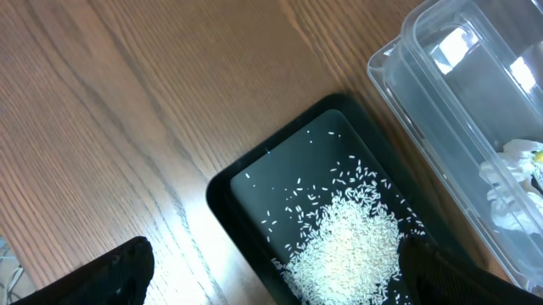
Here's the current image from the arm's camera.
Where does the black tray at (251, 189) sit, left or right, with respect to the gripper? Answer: I'd say left.
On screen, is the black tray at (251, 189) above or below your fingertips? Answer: In the shot, the black tray at (251, 189) is above the fingertips.
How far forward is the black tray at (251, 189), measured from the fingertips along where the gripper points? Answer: 20.2 centimetres along the approach axis.
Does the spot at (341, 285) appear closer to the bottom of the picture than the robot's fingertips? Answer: Yes.
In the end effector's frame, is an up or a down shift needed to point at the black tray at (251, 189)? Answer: It's down in the gripper's frame.
